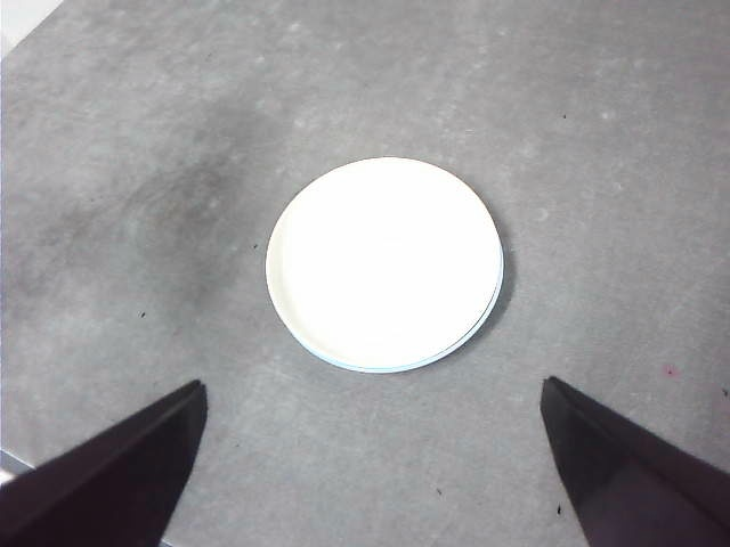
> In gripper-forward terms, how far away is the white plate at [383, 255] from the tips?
34.1 centimetres
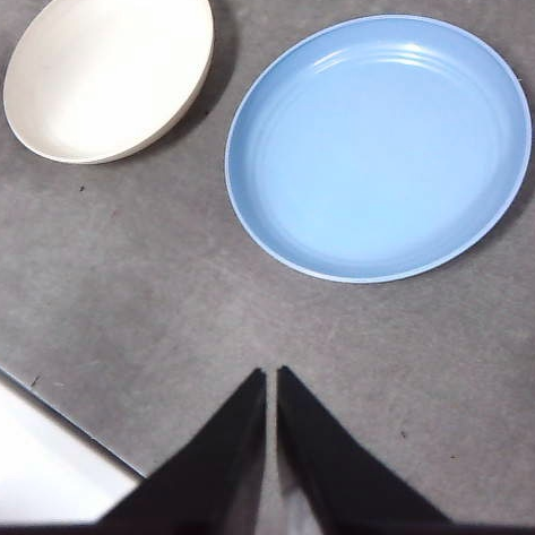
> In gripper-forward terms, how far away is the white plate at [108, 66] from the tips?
38.5 centimetres
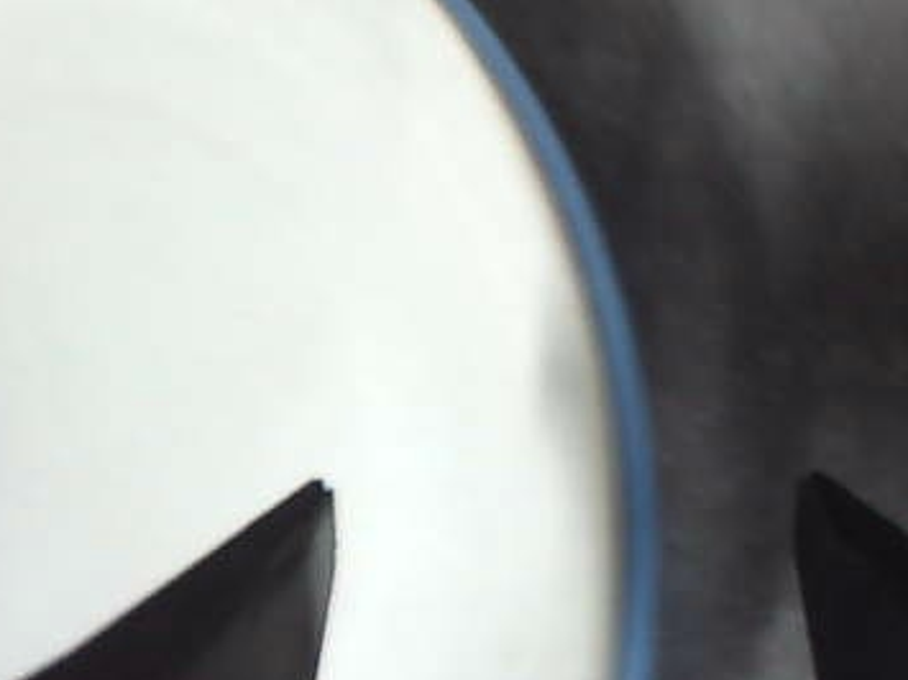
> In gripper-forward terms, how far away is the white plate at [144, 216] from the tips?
6.7 centimetres
